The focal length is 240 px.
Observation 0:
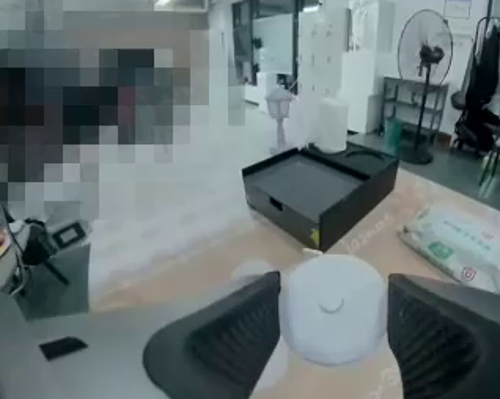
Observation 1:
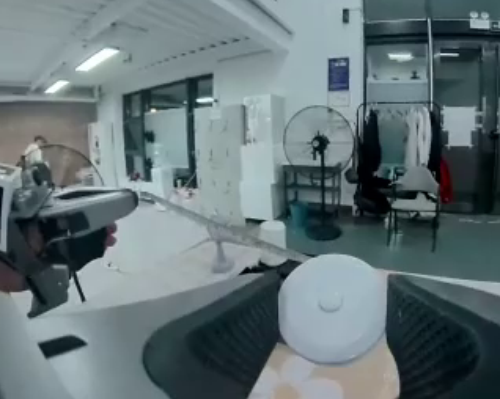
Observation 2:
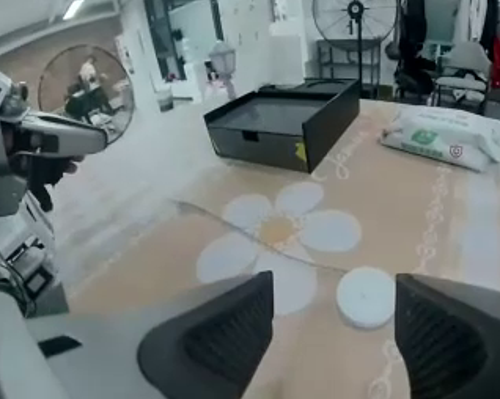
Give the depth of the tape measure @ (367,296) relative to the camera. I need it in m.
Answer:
0.18
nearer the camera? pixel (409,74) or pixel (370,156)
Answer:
pixel (370,156)
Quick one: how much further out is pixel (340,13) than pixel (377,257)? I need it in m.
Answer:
1.88
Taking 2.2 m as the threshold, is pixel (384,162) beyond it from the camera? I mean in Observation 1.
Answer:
Yes
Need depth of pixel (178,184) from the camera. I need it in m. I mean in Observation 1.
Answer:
5.05
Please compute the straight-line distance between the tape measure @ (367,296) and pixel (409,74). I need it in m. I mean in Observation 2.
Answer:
2.78
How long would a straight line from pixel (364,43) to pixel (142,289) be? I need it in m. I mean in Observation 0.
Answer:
3.06
